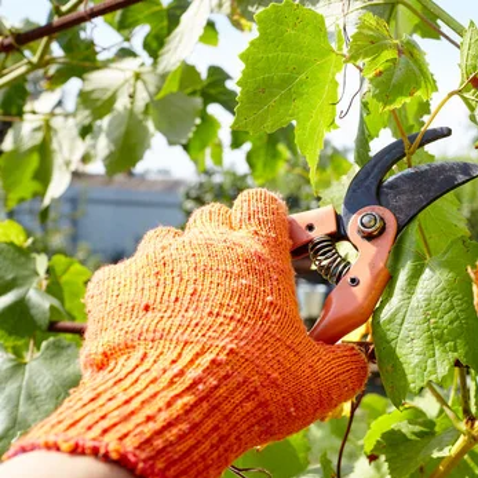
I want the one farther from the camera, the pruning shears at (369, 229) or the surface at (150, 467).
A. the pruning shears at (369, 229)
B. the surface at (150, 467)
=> A
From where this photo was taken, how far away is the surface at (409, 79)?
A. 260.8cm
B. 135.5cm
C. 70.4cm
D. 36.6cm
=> C
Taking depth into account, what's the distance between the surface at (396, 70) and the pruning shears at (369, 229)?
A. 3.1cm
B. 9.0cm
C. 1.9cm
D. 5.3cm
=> B
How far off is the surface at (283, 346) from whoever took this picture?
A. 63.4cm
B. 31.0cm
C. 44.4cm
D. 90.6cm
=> A
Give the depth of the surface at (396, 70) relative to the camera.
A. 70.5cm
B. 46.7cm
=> A
